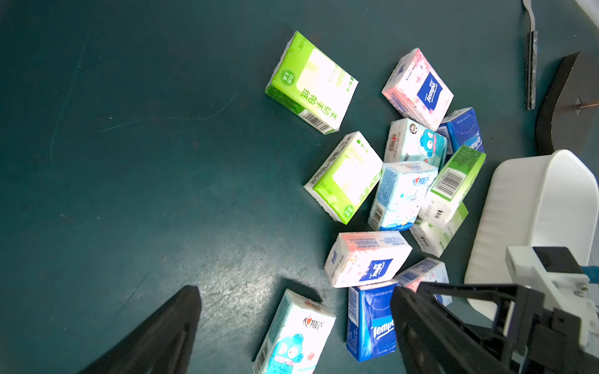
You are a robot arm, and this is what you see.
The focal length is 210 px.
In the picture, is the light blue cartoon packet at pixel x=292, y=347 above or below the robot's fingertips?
below
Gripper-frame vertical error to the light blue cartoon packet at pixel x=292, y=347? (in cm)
down by 12.1 centimeters
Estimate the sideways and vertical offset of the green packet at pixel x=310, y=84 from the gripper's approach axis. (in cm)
right by 1.2 centimeters, up by 7.6 centimeters
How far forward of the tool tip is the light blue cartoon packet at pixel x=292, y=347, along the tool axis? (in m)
approx. 0.043 meters
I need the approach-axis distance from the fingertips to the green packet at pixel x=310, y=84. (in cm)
approx. 13.7 centimeters
